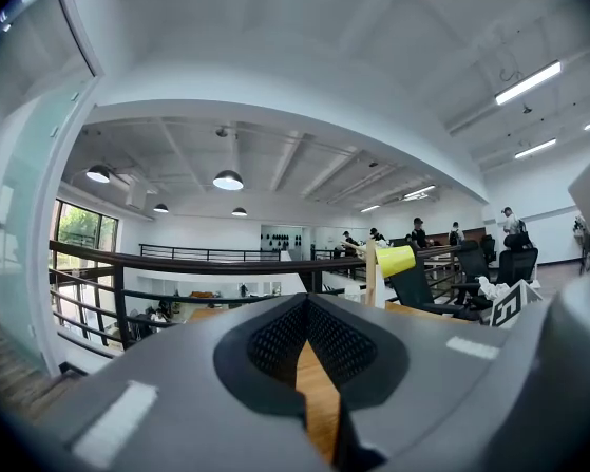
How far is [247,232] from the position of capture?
21.457 ft

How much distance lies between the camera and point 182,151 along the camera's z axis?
3.260 meters

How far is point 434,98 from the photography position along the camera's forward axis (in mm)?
1579

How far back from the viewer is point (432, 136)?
1.740m

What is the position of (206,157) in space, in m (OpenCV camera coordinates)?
(-2.525, -2.127, 3.839)

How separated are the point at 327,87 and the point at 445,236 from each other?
19.461 ft

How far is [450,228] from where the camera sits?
4027 mm

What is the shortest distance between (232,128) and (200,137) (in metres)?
1.357

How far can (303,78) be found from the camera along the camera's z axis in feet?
3.653

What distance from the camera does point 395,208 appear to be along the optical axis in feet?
19.231

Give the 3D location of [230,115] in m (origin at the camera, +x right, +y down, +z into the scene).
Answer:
(-0.550, -0.975, 1.049)

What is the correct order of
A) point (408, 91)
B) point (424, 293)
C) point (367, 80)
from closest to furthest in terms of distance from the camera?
1. point (424, 293)
2. point (367, 80)
3. point (408, 91)

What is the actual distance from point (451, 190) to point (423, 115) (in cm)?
389.3

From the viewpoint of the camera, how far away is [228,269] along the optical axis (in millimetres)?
910

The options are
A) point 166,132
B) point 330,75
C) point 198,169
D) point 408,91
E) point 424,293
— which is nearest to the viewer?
point 424,293

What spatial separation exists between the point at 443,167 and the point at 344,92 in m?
1.918

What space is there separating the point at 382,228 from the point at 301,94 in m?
6.562

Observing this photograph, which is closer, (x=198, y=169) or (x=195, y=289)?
(x=198, y=169)

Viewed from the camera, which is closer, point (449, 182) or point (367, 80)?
point (367, 80)

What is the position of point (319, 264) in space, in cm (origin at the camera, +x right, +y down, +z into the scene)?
(16.5, 19.8, 108.1)

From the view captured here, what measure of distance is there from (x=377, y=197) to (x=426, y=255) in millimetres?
5367

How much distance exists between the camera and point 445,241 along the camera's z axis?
417.1cm

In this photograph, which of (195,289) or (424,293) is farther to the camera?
(195,289)
